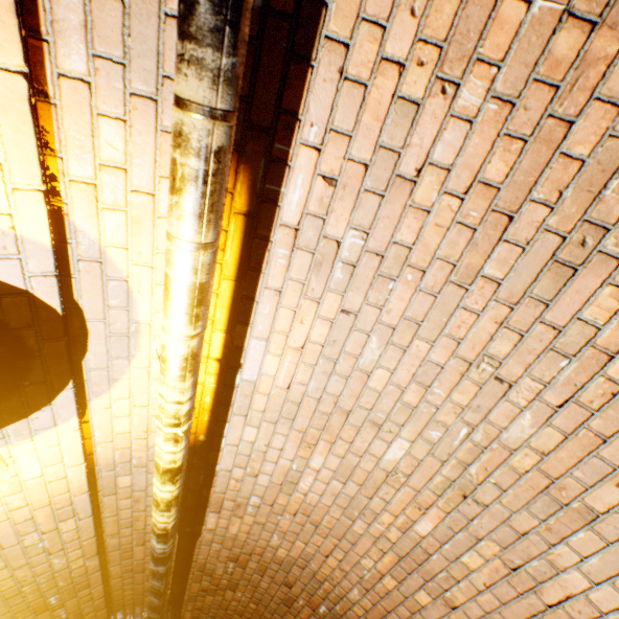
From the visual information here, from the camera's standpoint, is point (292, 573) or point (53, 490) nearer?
point (53, 490)

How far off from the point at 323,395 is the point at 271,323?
540 millimetres

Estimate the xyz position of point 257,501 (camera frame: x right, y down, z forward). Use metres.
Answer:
(-0.39, 1.46, 2.59)

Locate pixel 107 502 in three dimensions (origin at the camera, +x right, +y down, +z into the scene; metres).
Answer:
(-1.42, 1.35, 2.40)

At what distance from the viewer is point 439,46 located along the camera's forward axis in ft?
3.31

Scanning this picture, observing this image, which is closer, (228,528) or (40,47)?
(40,47)

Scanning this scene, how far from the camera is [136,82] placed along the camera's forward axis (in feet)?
3.41

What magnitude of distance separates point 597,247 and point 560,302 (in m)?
0.22

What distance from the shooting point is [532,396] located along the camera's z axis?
1.42m

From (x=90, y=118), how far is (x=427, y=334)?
1.50 metres

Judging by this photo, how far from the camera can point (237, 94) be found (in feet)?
2.49

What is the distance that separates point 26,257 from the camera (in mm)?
1143

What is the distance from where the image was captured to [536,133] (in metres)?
1.06

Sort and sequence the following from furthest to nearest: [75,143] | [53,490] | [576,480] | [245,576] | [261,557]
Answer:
[245,576] > [261,557] > [53,490] > [576,480] > [75,143]

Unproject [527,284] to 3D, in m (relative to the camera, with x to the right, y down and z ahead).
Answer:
(0.84, -0.10, 1.27)

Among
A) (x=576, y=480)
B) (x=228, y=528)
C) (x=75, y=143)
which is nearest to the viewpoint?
(x=75, y=143)

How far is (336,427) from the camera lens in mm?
1982

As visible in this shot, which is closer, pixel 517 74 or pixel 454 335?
pixel 517 74

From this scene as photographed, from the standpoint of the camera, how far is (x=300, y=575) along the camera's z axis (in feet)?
9.83

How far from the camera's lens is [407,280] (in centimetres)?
142

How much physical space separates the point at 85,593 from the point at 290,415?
2.61 m

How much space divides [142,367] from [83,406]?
0.40 m

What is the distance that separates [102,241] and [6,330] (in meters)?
0.47
